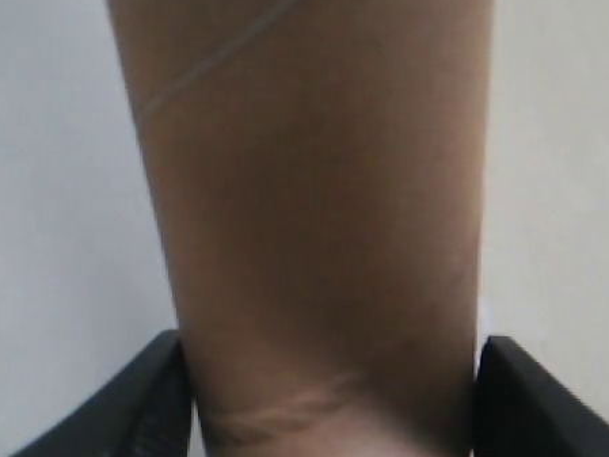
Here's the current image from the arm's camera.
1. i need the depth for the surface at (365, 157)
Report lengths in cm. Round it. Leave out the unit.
8
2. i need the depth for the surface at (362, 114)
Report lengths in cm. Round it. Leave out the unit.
7
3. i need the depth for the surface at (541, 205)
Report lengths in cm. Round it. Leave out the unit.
33
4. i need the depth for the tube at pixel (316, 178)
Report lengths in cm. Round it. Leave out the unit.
8
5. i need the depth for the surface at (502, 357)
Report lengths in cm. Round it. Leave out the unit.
11
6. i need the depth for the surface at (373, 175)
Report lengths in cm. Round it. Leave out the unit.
8
